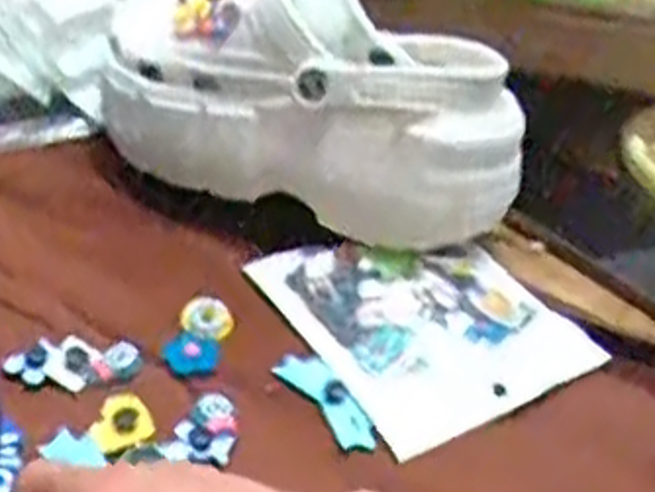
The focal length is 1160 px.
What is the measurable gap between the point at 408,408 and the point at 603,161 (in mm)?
244

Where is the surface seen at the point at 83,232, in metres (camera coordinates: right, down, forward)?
(-0.126, -0.007, 0.593)

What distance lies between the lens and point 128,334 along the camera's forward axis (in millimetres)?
536

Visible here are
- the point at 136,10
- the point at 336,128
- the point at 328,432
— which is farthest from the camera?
the point at 136,10

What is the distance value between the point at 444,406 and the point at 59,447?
167 millimetres

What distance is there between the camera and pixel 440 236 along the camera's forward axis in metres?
0.57

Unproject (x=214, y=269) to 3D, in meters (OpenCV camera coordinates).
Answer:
(-0.057, 0.012, 0.581)

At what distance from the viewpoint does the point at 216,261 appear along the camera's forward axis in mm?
587

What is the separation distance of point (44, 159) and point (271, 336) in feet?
0.62

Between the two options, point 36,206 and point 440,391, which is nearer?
point 440,391

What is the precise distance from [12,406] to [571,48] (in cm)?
37.5

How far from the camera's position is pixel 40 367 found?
20.22 inches

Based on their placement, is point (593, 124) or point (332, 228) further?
point (593, 124)

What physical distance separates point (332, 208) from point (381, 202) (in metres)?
0.03

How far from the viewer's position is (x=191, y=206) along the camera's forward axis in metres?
0.62

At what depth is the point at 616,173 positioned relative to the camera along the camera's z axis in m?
0.68

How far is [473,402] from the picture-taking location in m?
0.52

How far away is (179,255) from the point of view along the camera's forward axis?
0.59 meters

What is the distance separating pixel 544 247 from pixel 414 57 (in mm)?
123

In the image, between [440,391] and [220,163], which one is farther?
[220,163]

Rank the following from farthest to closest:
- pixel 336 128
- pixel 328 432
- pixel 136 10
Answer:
pixel 136 10, pixel 336 128, pixel 328 432

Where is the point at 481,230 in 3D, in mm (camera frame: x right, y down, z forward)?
(75, -8, 572)

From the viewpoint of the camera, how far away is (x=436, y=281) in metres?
0.56
